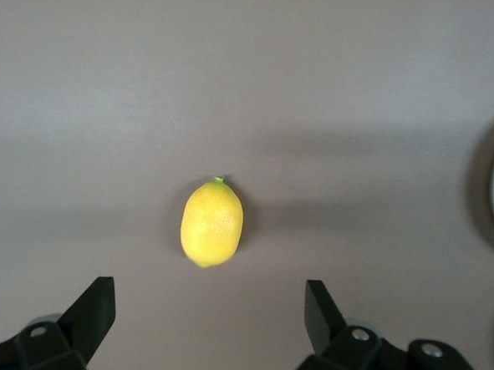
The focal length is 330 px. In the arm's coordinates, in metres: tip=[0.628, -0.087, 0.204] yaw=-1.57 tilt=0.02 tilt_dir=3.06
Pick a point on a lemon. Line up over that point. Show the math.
Lemon: at (211, 223)
Going straight down, the gripper lands at: (220, 220)
Gap right in the image ≈ -0.009 m
Gap up in the image ≈ -0.003 m
Image right, in the arm's axes = (cos(yaw), sin(yaw)) = (cos(-1.57), sin(-1.57)) = (0.001, -1.000)
Image up, in the arm's axes = (-sin(yaw), cos(yaw)) = (1.000, 0.001)
Move = gap right × image right + gap up × image up = -0.009 × (0.001, -1.000) + (-0.003) × (1.000, 0.001) = (-0.003, 0.009) m
Goal = tip + move = (0.628, -0.087) + (-0.003, 0.009) = (0.625, -0.078) m
Length of the move = √((-0.003)² + 0.009²) = 0.009 m
Already lined up (within 0.02 m)? 0.009 < 0.02, so yes
